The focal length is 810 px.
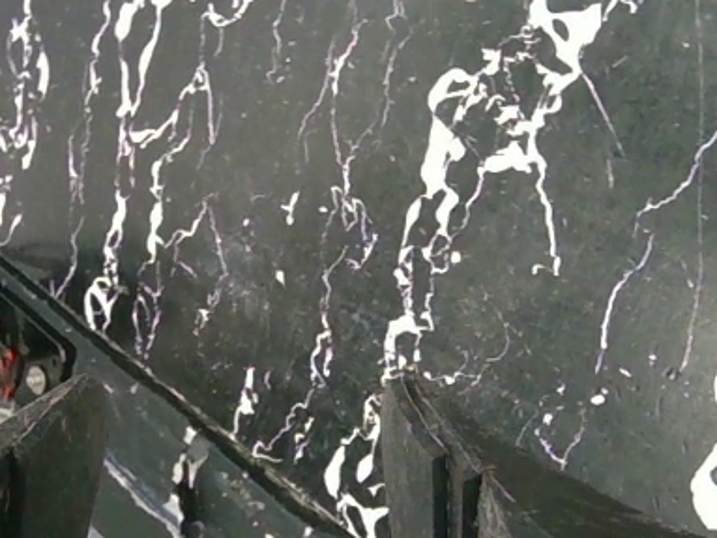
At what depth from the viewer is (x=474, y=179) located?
1.083 feet

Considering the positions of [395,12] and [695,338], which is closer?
[695,338]

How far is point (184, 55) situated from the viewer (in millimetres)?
425

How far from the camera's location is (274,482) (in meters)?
0.417

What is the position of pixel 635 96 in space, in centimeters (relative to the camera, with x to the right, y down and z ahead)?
(9.4, -5.9, 29.0)

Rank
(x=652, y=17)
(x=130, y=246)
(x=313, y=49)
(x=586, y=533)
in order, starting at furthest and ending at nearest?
(x=130, y=246), (x=313, y=49), (x=652, y=17), (x=586, y=533)

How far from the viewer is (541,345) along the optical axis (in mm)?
319

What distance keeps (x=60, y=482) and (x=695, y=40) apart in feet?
0.808

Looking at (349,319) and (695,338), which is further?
(349,319)

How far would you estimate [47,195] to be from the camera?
1.696 ft

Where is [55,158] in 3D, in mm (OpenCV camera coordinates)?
(-195, -71, 506)

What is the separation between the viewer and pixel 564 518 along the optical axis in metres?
0.081

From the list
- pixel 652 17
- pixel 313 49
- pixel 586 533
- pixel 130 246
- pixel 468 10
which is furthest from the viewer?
pixel 130 246

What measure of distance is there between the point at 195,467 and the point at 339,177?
0.195 metres

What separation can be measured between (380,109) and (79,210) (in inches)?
9.20

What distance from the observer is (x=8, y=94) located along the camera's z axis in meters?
0.534

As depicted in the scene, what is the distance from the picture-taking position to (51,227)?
0.516 meters

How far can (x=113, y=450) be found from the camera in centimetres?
50.5

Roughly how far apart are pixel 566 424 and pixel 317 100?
177 mm

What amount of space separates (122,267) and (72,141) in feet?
0.292

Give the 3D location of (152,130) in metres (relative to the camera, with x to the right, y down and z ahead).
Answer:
(-0.115, -0.077, 0.446)

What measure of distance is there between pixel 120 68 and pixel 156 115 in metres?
0.041

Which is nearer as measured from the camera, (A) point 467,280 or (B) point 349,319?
(A) point 467,280
